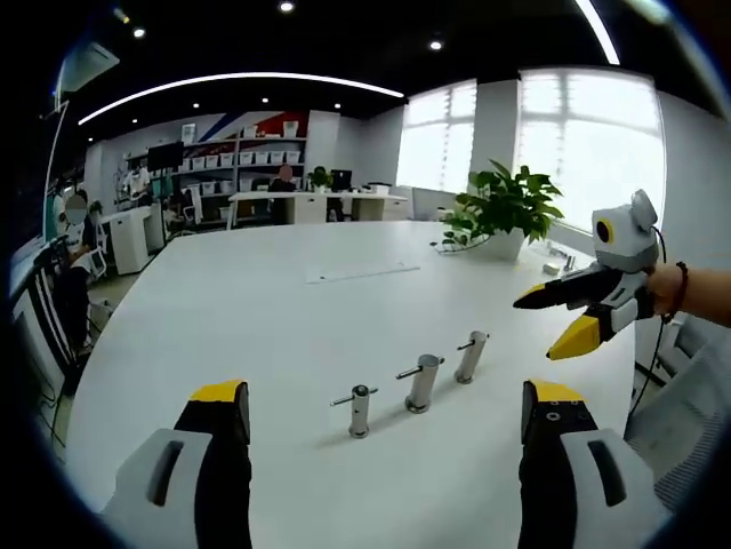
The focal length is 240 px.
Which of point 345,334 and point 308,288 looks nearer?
point 345,334

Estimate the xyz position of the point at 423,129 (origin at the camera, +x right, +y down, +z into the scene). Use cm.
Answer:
(76.8, -266.1, 369.4)

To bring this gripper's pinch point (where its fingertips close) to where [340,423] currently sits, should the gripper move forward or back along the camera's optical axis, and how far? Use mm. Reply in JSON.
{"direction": "forward", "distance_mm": 83}

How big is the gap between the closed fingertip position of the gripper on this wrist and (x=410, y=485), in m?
0.115

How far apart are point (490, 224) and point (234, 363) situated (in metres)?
0.809

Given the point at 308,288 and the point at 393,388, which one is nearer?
the point at 393,388

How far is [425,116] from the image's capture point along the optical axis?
3577mm

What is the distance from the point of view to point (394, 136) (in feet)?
14.360

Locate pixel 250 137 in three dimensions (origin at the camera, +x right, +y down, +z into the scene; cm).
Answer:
(-272.2, -295.8, 391.3)

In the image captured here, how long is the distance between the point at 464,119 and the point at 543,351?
369.3 cm

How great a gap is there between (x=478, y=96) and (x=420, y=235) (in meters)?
2.943

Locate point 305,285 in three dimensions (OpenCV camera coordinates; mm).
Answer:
(-149, 13, 467)

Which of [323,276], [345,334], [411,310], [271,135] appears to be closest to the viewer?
[345,334]

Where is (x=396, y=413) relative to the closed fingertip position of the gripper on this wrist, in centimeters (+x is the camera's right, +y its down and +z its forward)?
(1.3, 7.8, 10.2)

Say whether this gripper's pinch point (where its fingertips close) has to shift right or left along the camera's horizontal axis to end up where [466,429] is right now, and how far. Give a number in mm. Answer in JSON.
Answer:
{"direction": "right", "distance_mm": 83}

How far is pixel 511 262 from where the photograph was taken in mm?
800

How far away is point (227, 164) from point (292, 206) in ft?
8.946

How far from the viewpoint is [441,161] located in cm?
343.4

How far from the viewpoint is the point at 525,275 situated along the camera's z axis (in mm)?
686

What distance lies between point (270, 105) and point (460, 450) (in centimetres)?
623.1

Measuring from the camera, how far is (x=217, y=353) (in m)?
0.251

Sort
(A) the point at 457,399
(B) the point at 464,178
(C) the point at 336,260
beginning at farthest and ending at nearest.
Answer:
(B) the point at 464,178 → (C) the point at 336,260 → (A) the point at 457,399

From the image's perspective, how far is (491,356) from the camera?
1.017ft

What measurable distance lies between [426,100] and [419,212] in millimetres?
3311

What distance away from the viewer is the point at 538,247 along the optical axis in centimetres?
117.4

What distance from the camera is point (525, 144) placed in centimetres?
211.4

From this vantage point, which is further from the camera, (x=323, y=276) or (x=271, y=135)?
(x=271, y=135)
